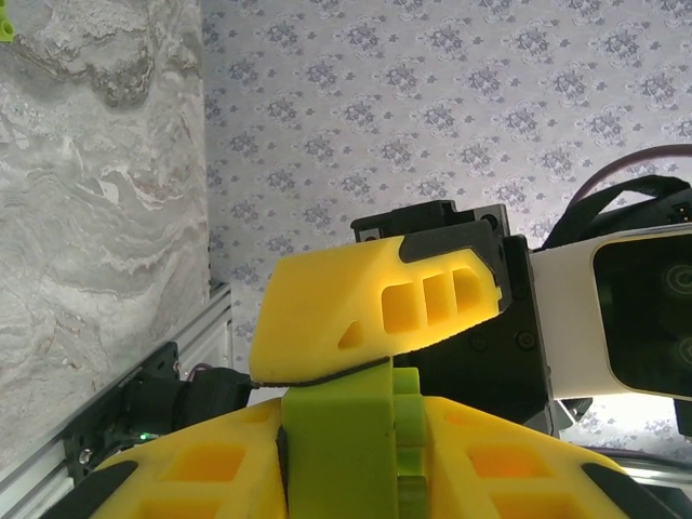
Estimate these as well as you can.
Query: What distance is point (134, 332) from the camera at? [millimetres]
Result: 497mm
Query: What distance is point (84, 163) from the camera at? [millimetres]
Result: 394mm
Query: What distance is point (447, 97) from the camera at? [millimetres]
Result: 674mm
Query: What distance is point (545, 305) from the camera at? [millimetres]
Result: 143mm
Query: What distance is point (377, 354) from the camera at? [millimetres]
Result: 87mm
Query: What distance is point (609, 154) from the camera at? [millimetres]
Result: 669mm
